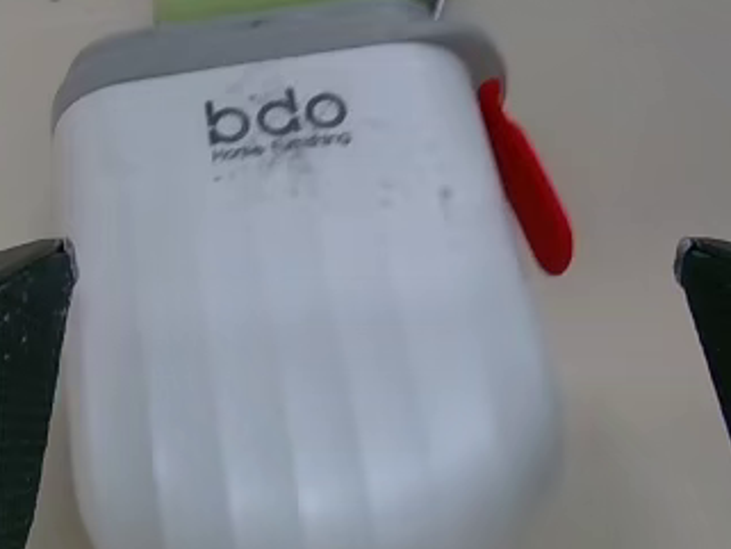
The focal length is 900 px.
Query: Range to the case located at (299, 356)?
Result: About 10.5 cm.
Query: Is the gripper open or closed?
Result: It is open.
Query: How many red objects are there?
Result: There is one red object.
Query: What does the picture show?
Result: A white ribbed container with a grey rim and "bdo" printed on it sits on a pale surface between two dark gripper fingers, with a red object hanging over its side.
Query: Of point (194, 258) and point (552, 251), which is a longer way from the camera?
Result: Point (552, 251) is further.
